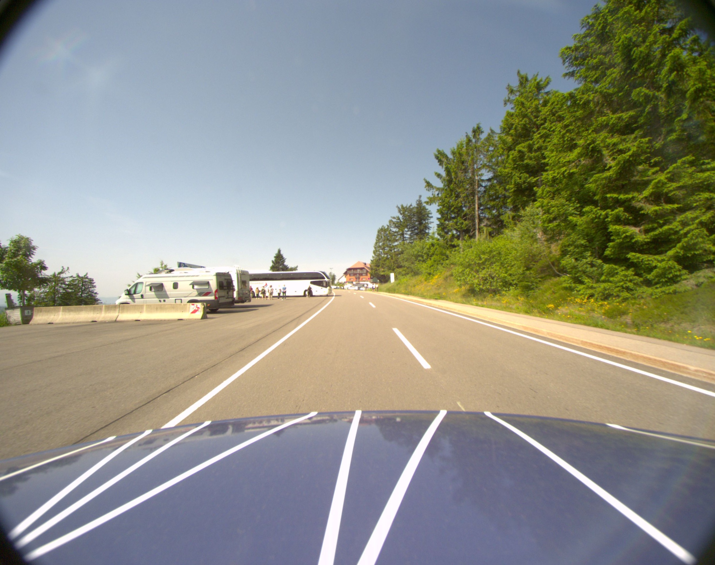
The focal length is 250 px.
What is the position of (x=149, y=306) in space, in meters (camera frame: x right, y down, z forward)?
(-12.02, 1.19, 14.45)

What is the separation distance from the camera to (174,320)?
40.0 ft

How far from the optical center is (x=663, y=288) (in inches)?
333

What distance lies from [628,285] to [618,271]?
30.7 inches

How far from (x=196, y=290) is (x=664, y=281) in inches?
806

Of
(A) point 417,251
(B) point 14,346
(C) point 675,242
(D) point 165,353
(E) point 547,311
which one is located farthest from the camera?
(A) point 417,251

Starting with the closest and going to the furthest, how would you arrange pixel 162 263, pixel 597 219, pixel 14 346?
pixel 14 346 → pixel 597 219 → pixel 162 263

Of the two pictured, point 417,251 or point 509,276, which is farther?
point 417,251

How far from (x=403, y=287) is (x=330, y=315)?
80.3 feet

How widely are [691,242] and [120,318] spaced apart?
73.6ft

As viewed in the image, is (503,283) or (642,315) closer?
(642,315)

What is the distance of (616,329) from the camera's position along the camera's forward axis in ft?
27.7

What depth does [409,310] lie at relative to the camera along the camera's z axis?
49.2ft

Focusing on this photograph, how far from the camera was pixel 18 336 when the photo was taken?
31.2 ft

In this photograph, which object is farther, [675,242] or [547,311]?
[547,311]

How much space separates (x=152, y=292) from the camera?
14488 mm

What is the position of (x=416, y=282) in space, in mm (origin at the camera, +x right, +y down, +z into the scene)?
(7966, -337, 35047)

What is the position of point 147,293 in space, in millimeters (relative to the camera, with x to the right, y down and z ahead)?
(-12183, 447, 14443)

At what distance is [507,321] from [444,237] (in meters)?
23.6

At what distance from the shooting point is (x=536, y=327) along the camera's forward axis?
8396 mm

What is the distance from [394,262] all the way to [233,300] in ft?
177

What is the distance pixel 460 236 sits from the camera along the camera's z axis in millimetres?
32851

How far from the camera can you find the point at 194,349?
6.90 meters
